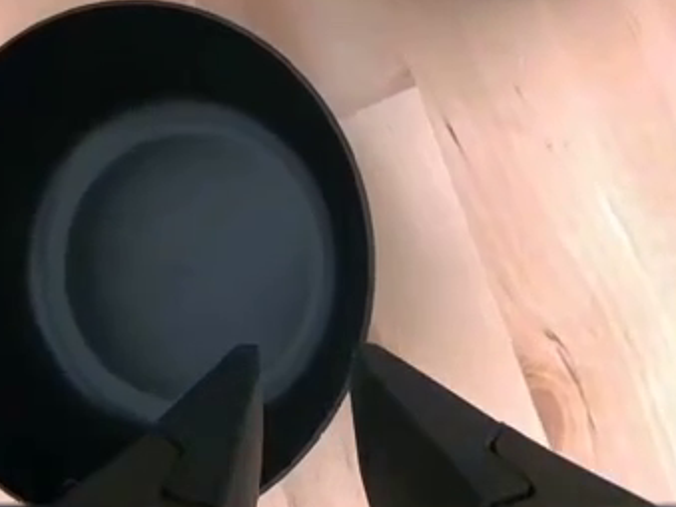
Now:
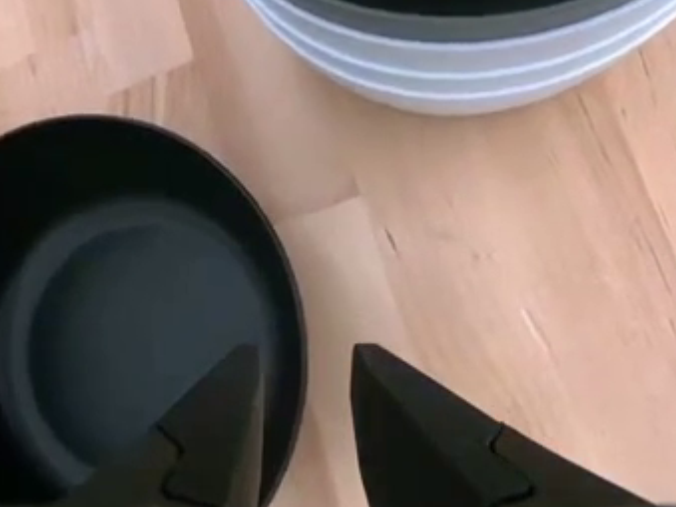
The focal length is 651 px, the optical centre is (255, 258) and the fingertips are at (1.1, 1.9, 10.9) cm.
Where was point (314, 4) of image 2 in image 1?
out of view
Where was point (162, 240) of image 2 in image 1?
[201, 150]
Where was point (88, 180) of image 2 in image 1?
[117, 85]
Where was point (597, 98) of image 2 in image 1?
out of view
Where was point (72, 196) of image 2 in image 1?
[99, 103]
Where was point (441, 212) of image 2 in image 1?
[509, 98]
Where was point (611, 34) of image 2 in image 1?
out of view
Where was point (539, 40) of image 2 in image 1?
out of view
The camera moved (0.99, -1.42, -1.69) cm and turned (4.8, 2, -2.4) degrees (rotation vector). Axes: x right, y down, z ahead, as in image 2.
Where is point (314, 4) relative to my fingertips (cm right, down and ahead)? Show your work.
Match in image 1: out of view, so can't triangulate
Depth by eye ≈ 14.7 cm
Right of the camera = (x − centre x) × depth ÷ focal length = (314 − 255) × 14.7 ÷ 651 = 1.3 cm
Down from the camera = (y − centre y) × depth ÷ focal length = (4 − 258) × 14.7 ÷ 651 = -5.7 cm
Offset = (right, down, depth) − fingertips = (1.3, -5.7, 14.7) − (1.1, 1.9, 10.9) = (0.2, -7.6, 3.8) cm
Would the fingertips close on that exact spot? no
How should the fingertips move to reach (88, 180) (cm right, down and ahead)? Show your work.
Match in image 1: (117, 85)
Lens distortion: small
Without the rotation = (117, 85) rotated by (-4.8, -2, 2.4) degrees = (102, 135)
Parallax in y = 135 − 180 = -45 px
Pixels from centre = 135 − 258 = -123 px
Depth = (focal length × move down − pixels from centre × move ahead) ÷ parallax = (651 × (-1.42) − (-123) × (-1.69)) ÷ (-45) = (-924.42 − 207.87) ÷ (-45) = -1132.29 ÷ (-45) = 25.2 cm
Right of the camera = (x − centre x) × depth ÷ focal length = (88 − 255) × 25.2 ÷ 651 = -6.5 cm
Down from the camera = (y − centre y) × depth ÷ focal length = (180 − 258) × 25.2 ÷ 651 = -3.0 cm
Offset = (right, down, depth) − fingertips = (-6.5, -3.0, 25.2) − (1.1, 1.9, 10.9) = (-7.6, -4.9, 14.3) cm
Would the fingertips close on that exact spot? no
